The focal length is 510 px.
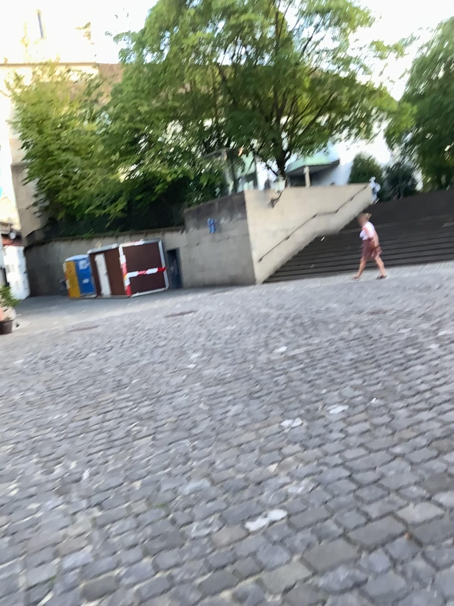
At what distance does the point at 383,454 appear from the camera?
272 cm

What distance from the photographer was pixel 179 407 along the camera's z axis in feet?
13.6

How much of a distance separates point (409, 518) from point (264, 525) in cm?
62

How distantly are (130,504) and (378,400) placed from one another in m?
1.85

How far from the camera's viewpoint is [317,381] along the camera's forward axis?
167 inches

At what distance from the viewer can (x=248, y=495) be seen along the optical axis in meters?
2.55

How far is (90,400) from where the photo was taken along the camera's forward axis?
4801 mm

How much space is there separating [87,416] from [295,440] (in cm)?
200

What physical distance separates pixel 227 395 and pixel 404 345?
187 centimetres

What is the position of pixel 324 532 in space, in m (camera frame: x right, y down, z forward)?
(0.41, 0.99, 2.12)

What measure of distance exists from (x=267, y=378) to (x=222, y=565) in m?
2.61

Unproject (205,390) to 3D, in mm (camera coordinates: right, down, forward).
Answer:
(-181, 842, 4516)

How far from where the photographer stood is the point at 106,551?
2.25 metres

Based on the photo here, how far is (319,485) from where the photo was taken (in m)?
2.51

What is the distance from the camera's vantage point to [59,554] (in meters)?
2.30

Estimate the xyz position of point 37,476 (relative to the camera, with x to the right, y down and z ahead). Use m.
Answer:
(-1.20, 1.14, 3.21)

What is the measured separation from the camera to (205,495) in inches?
103
